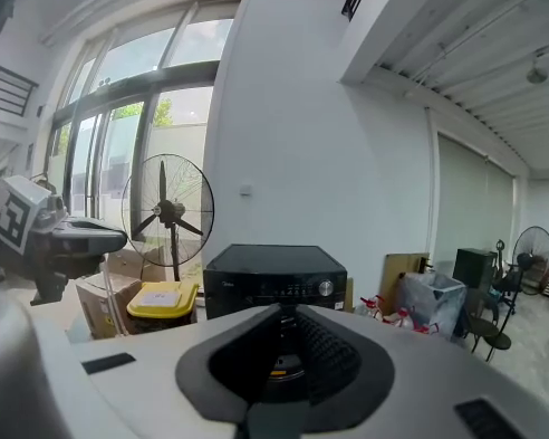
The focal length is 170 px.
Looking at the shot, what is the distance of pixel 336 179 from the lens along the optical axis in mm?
1467

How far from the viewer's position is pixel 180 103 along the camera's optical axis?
1.70m

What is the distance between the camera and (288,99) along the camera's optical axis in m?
1.41

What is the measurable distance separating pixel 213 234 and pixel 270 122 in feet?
3.68

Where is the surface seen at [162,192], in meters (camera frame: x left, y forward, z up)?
(0.818, 1.126, 0.197)

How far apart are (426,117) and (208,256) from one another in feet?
9.72

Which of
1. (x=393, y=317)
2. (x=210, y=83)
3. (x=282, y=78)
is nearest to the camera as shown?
(x=393, y=317)

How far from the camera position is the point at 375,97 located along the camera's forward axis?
56.07 inches

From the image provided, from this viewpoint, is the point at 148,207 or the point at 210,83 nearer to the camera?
the point at 148,207

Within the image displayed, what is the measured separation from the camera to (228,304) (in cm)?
66.3

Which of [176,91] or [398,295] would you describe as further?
[176,91]

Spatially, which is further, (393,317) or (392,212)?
(392,212)

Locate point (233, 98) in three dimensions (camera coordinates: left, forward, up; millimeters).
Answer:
(399, 1405, 1132)

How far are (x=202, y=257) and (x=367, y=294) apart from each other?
5.564 feet

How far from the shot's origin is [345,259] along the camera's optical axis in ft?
4.95

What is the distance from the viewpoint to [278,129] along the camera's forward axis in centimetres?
143.2

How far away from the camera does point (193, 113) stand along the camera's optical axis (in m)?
1.71

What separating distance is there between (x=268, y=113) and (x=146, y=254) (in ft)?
5.23

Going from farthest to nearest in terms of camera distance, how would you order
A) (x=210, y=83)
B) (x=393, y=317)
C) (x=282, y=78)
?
(x=210, y=83)
(x=282, y=78)
(x=393, y=317)

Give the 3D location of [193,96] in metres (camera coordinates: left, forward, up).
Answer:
(0.985, 1.698, 1.459)

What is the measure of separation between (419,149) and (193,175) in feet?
7.53

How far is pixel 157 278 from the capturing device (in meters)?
1.45

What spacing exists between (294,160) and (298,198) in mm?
340
